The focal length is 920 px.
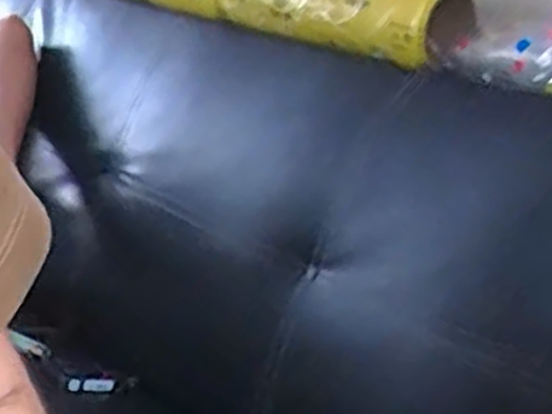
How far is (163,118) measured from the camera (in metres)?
1.194

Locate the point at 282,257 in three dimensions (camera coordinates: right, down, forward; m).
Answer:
(0.006, 0.055, 1.013)

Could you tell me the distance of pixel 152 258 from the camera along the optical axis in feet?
3.752

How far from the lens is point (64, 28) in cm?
142.6

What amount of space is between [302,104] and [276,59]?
0.323 feet

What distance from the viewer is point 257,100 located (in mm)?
1092

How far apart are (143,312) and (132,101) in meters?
0.301

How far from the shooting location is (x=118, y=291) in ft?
3.813

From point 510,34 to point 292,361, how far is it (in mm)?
404

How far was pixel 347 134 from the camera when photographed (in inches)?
39.22

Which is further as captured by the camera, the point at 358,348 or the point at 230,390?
the point at 230,390

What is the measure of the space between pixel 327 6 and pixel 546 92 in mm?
282

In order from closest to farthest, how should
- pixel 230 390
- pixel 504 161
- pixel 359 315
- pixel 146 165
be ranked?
pixel 504 161 → pixel 359 315 → pixel 230 390 → pixel 146 165

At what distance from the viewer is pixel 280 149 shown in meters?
1.048

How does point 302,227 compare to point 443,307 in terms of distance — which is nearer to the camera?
point 443,307

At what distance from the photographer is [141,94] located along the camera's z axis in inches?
49.05

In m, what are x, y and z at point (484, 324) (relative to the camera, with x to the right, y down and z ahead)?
(0.180, 0.101, 0.827)

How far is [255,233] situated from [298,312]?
103 millimetres

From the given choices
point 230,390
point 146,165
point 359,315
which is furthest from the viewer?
point 146,165

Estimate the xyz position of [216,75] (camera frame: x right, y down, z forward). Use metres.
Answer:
(-0.075, -0.168, 1.165)

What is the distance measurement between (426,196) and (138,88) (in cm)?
50.9

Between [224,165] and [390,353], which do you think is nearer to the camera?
[390,353]

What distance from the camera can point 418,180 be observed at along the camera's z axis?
919mm
